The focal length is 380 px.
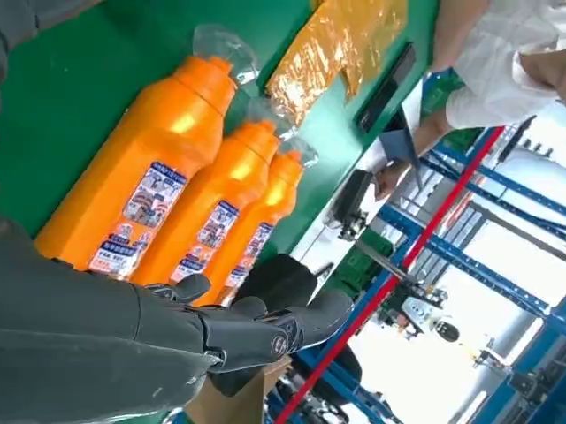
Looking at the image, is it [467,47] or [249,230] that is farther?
[467,47]

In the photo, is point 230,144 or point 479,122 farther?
point 479,122

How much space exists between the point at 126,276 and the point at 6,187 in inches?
4.59

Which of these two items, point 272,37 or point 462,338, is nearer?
point 272,37

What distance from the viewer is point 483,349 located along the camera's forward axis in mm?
3992

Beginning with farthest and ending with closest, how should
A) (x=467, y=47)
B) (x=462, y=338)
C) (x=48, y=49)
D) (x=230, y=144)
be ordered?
(x=462, y=338) → (x=467, y=47) → (x=230, y=144) → (x=48, y=49)

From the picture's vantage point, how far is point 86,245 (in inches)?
11.04

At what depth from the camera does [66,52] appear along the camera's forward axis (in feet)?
0.817

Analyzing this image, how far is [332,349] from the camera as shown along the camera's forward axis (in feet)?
8.437

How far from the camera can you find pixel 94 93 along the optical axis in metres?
0.281

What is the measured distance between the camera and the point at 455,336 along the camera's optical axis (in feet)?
13.385

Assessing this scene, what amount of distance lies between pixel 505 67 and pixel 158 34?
0.796 m

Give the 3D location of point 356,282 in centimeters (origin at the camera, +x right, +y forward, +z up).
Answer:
(51.4, 273.1, -49.6)

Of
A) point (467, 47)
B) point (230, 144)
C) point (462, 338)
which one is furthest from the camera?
point (462, 338)

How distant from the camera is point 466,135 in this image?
108.93 inches

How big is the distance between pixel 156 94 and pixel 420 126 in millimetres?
960

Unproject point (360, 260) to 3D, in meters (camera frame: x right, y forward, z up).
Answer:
(0.537, 2.728, -0.339)

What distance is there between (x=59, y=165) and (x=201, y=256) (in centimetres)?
17.0

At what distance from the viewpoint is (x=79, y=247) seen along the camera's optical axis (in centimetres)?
27.9

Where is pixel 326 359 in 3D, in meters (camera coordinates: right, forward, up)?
(0.286, 2.556, -0.987)

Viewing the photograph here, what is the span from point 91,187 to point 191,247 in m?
0.135

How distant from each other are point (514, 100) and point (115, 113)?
0.884 meters

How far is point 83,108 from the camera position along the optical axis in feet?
0.921
